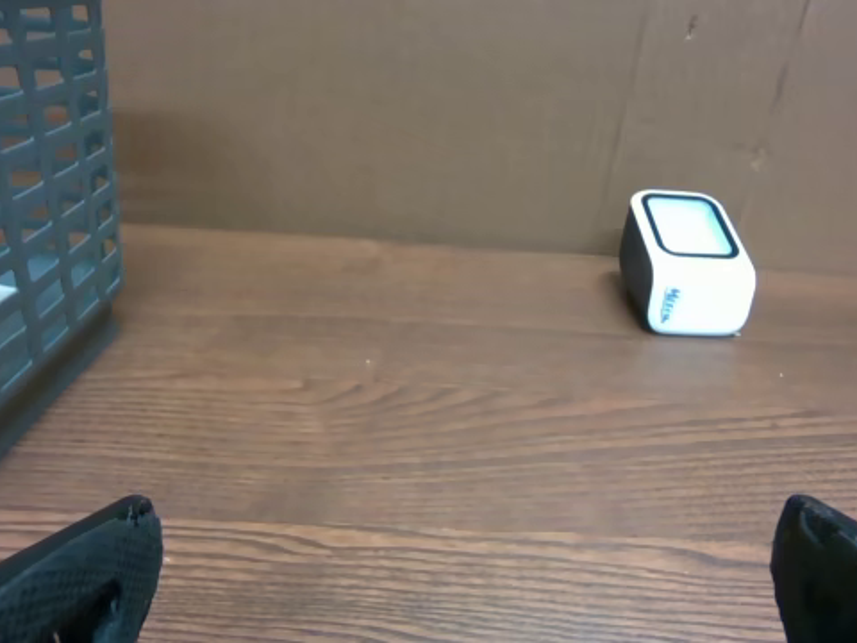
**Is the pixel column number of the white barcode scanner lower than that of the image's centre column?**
no

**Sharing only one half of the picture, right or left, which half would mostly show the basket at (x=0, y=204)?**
left

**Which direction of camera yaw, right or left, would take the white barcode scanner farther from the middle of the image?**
left

